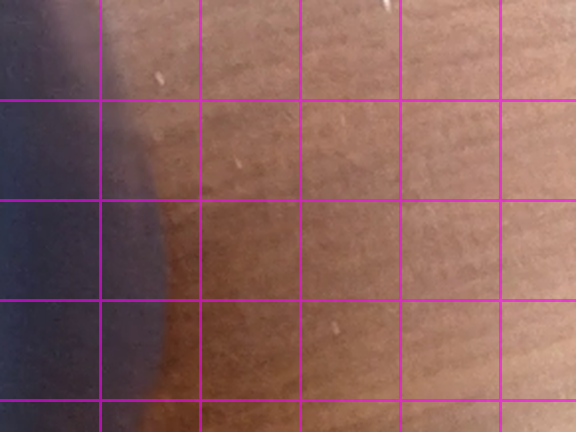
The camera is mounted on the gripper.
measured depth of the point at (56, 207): 0.091 meters.
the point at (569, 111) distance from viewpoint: 0.101 meters.
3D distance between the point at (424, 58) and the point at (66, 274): 0.062 meters.
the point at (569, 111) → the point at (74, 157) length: 0.076 meters.
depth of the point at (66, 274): 0.090 meters.
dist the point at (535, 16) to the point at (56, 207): 0.080 meters.
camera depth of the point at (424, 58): 0.099 meters.
